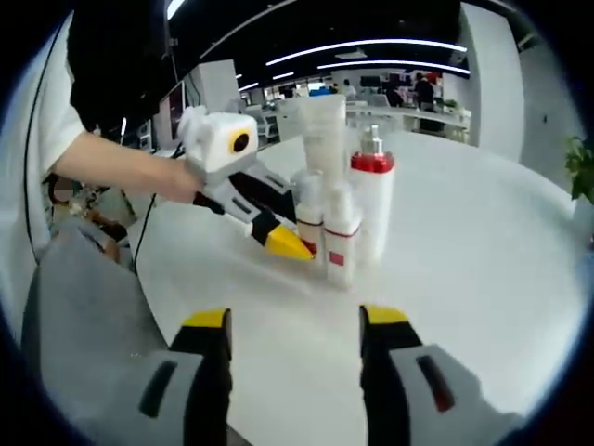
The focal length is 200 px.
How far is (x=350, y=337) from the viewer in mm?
152

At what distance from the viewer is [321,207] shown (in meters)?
0.163

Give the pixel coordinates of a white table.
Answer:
[464, 279]

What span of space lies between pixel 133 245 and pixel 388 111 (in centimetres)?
248.1

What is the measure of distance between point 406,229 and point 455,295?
127 mm

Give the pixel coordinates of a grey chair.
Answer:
(83, 307)

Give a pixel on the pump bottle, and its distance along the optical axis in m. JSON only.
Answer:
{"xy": [371, 200], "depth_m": 0.169}

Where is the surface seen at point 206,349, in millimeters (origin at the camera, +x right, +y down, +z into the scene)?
(-36, 52, 61)

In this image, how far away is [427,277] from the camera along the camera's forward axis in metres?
0.183

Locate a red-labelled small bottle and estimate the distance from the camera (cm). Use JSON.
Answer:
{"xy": [342, 243], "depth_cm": 15.8}

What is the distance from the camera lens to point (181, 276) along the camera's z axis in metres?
0.249

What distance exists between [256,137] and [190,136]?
0.073 m

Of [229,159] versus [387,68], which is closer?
[229,159]

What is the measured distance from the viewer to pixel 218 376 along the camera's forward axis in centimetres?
5.6

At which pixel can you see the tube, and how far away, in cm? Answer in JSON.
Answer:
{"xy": [325, 139], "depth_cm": 17.6}

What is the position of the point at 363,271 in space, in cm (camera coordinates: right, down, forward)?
(8.0, 5.9, 21.3)

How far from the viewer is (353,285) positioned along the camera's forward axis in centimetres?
20.0

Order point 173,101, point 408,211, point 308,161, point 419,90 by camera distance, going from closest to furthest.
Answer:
1. point 308,161
2. point 408,211
3. point 173,101
4. point 419,90

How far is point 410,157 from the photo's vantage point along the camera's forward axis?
0.497 m

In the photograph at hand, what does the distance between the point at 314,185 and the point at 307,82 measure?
5699 millimetres

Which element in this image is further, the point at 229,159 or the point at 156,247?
the point at 156,247

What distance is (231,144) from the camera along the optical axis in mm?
172
